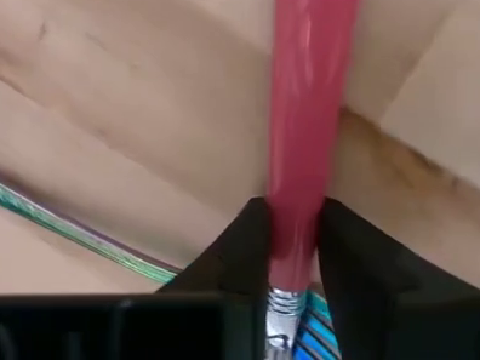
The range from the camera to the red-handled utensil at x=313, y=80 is 7.8 centimetres.
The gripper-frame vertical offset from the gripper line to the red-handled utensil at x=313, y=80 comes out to 4.0 centimetres up.
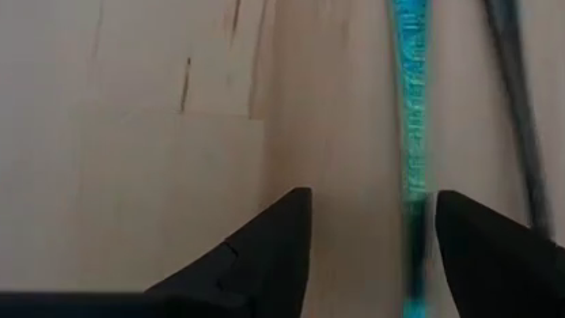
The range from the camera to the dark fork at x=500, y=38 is 11.8 centimetres.
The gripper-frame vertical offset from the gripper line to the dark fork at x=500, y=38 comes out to 4.0 centimetres up.
